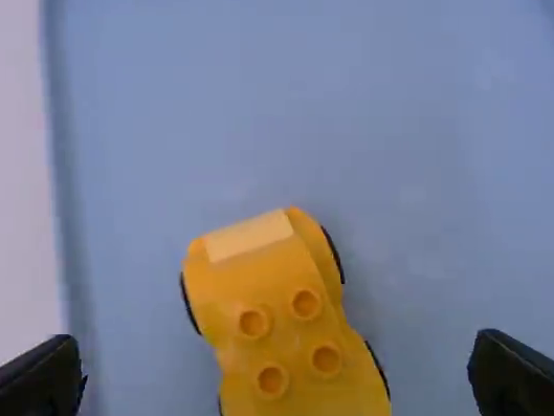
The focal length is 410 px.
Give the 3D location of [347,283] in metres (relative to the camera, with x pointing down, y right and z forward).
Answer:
(0.034, 0.031, 0.184)

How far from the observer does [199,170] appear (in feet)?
0.66

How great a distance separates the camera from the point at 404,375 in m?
0.17

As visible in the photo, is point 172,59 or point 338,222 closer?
point 338,222

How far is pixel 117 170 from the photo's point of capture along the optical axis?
0.20 m

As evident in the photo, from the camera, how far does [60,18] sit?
222mm

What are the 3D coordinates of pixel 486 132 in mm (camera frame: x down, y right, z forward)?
(-38, 106, 207)

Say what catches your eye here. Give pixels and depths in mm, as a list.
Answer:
- blue tray (148,148): 203 mm

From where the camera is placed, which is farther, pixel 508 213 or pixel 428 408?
pixel 508 213

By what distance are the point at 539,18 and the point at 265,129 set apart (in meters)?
0.17

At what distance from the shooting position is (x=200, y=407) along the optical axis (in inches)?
6.67

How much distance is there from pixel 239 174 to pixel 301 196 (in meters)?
0.03

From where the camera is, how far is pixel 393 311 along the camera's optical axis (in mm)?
181

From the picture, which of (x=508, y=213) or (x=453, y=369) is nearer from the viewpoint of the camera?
(x=453, y=369)

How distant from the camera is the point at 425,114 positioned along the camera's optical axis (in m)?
0.21

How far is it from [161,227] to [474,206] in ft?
0.49

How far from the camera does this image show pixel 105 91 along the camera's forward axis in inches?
8.30

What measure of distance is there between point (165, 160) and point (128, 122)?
0.03 metres
